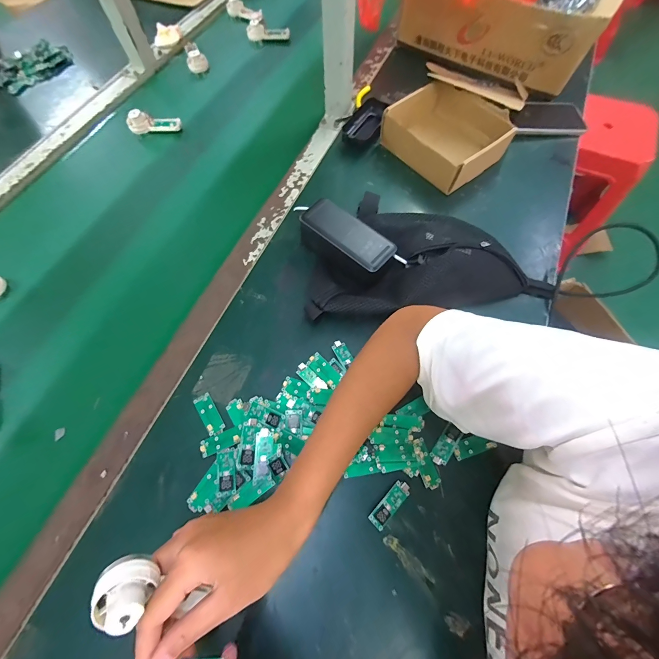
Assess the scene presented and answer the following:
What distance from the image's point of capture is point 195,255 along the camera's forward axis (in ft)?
1.80

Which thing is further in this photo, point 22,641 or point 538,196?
point 538,196

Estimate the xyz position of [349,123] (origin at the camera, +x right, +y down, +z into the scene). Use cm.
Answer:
(3.6, -36.2, 55.7)

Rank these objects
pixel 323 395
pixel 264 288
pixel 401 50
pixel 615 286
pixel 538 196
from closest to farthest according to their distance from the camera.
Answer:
pixel 323 395 → pixel 264 288 → pixel 538 196 → pixel 401 50 → pixel 615 286

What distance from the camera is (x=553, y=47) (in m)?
0.53

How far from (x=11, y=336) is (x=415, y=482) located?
0.55 m

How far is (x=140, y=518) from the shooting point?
0.33m

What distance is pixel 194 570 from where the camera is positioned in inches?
8.39

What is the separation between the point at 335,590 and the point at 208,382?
0.26m

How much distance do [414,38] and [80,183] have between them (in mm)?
687

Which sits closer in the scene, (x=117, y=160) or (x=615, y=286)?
(x=117, y=160)

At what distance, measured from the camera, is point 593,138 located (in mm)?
990

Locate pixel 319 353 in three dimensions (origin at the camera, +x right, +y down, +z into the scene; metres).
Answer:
(-0.013, 0.029, 0.396)

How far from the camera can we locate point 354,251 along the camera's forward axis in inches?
15.81

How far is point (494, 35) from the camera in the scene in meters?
0.56

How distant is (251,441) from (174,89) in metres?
0.71

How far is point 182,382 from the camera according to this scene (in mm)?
386

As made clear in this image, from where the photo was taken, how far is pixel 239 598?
219 mm

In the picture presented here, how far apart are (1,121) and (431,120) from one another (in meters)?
0.89

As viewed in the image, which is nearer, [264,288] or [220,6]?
[264,288]

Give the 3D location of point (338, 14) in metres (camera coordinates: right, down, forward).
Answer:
(0.012, -0.443, 0.446)

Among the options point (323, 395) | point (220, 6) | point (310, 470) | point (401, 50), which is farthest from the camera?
point (220, 6)

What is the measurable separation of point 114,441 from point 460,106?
0.70 meters
